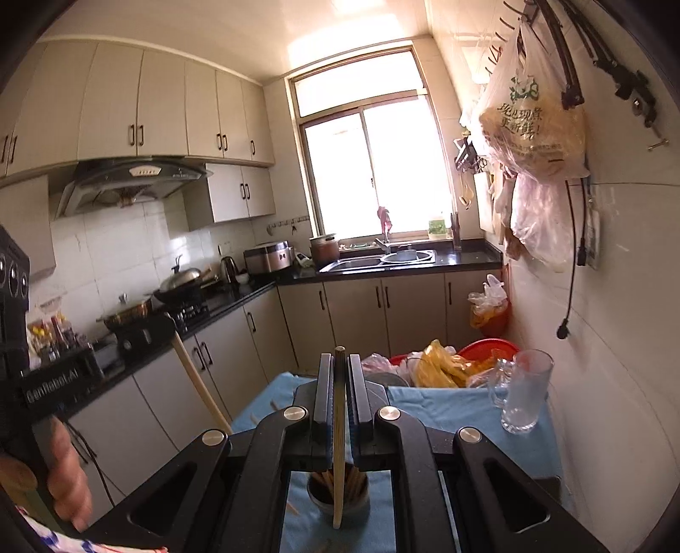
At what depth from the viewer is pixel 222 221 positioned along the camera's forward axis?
65.19 inches

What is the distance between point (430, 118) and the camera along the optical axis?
158.4cm

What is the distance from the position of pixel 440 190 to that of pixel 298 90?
1583mm

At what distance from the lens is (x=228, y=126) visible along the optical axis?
1497 mm

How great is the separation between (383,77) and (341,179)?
1018 mm

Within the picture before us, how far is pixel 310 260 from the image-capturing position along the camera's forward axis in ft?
6.90

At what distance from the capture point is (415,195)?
1.86 metres

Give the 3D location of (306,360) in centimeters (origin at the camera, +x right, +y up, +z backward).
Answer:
(-22.1, -49.9, -192.6)

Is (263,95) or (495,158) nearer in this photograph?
(495,158)

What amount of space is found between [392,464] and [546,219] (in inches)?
26.34

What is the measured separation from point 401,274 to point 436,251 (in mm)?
441

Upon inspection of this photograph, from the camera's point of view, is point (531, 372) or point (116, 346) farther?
point (531, 372)

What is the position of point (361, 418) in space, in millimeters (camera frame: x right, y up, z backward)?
(8, -40, -77)

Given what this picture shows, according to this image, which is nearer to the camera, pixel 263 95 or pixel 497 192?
pixel 497 192

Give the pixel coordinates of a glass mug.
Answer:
(523, 391)

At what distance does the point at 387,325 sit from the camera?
62.27 inches

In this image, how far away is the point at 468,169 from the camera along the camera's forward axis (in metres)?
1.43

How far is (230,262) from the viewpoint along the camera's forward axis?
75.20 inches
